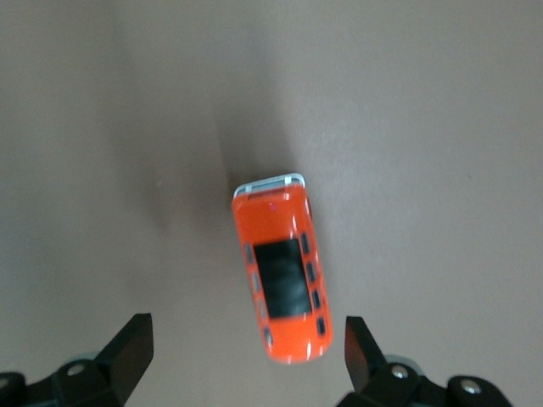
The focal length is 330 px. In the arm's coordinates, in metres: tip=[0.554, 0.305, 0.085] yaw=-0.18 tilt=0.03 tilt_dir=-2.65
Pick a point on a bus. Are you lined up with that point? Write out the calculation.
Bus: at (282, 275)
Spot straight below the gripper: (256, 296)
Gap right in the image ≈ 0.016 m
Gap up in the image ≈ 0.014 m
Image right, in the arm's axes = (cos(yaw), sin(yaw)) = (cos(-0.18), sin(-0.18)) = (0.984, -0.179)
Image up, in the arm's axes = (-sin(yaw), cos(yaw)) = (0.179, 0.984)
Move = gap right × image right + gap up × image up = 0.016 × (0.984, -0.179) + 0.014 × (0.179, 0.984) = (0.018, 0.011) m
Target = tip + move = (0.554, 0.305) + (0.018, 0.011) = (0.572, 0.316) m
Length of the move = √(0.018² + 0.011²) = 0.021 m
Lined up (within 0.02 m)? 0.021 ≥ 0.02, so no
